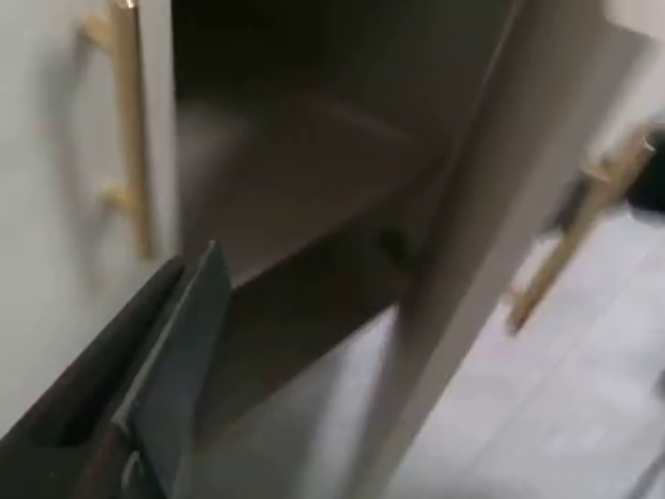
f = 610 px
Say how much deeper pixel <304, 421> sits than pixel <366, 40>. (Unit: cm) Reply in plain English.
Pixel <304, 421> is 17.8 cm farther back.
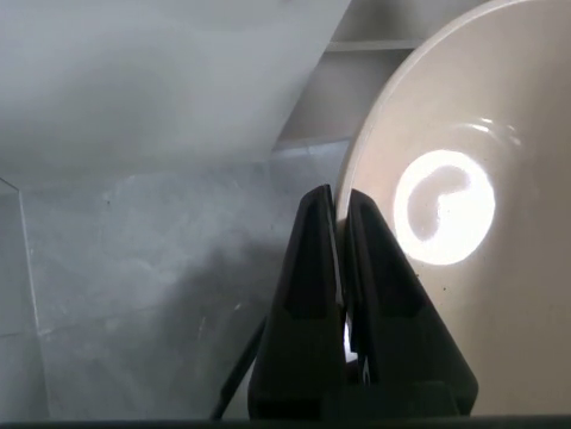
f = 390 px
Say how much deeper pixel <2, 217> sits than pixel <550, 168>. (Unit: cm) Reply in plain English.
Pixel <2, 217> is 46.0 cm farther back.
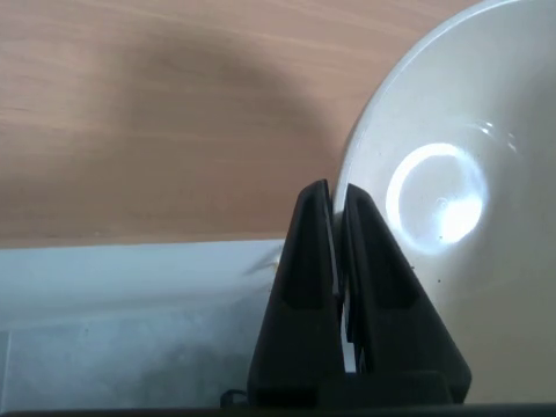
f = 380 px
Say how much deeper pixel <202, 319> sits than pixel <319, 112>. (Unit: cm) Reply in plain English.
Pixel <202, 319> is 69.3 cm farther back.
